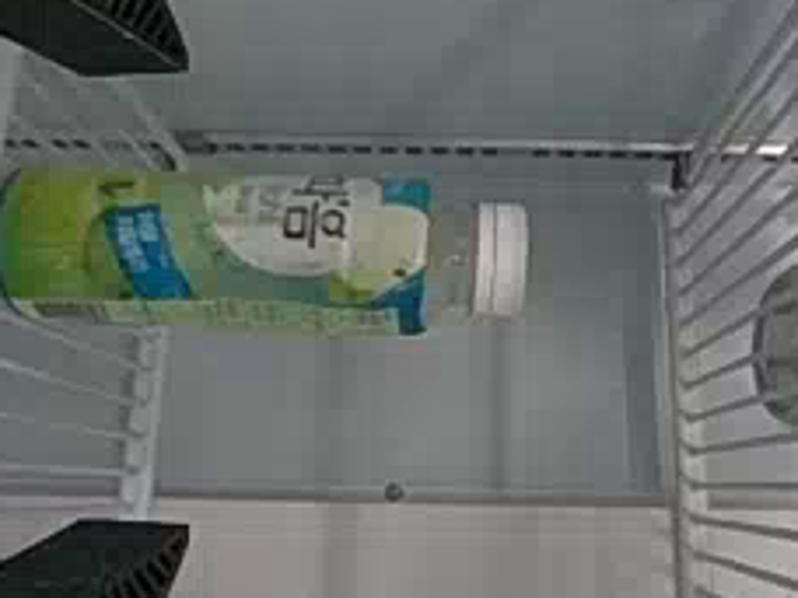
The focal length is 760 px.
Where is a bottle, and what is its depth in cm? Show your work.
Pixel: (260, 253)
Endpoints: (257, 328), (262, 178)
Apparent size = √((262 − 257)² + (328 − 178)²) = 150 px
True size ≈ 5.2 cm
Depth = focal length × true size ÷ apparent size = 760 × 5.2 ÷ 150 = 26.3 cm
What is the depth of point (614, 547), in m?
0.39
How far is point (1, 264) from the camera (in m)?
0.25
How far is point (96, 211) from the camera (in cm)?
24.6
